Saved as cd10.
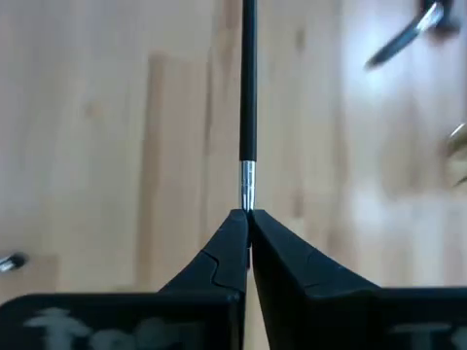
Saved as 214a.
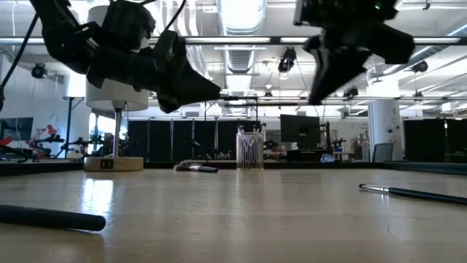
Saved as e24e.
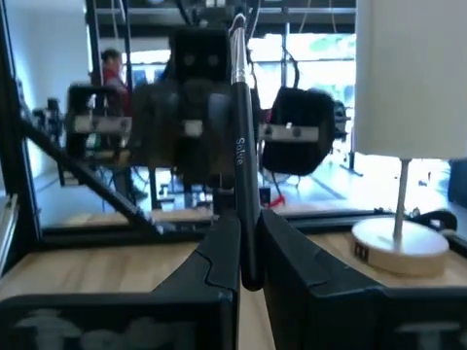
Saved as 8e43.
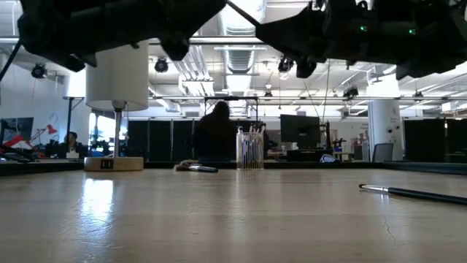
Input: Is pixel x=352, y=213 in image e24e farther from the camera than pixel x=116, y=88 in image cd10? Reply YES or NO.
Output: YES.
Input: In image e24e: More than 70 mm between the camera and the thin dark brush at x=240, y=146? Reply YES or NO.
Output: YES.
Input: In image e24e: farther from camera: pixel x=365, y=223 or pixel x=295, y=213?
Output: Pixel x=295, y=213.
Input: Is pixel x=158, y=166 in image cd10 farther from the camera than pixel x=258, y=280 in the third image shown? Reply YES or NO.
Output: YES.
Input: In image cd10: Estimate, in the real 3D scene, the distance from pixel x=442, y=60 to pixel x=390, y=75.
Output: 92 mm.
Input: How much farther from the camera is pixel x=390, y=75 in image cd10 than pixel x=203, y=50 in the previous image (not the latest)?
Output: 85 mm.
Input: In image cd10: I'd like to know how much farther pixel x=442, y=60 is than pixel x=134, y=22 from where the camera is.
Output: 148 mm.
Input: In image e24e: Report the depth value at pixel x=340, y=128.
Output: 224 mm.
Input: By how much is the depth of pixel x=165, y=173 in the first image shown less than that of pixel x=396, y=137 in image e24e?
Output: 215 mm.
